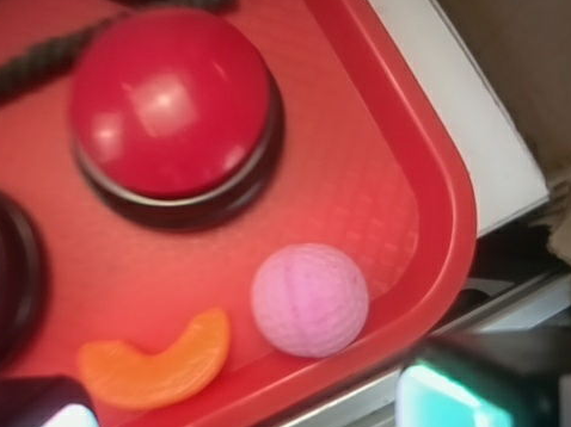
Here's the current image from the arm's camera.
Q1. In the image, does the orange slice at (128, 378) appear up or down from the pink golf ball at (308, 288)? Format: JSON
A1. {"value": "down"}

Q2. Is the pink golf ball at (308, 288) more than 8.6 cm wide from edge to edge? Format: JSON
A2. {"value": false}

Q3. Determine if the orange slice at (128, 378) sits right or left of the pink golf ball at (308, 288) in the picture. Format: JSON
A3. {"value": "left"}

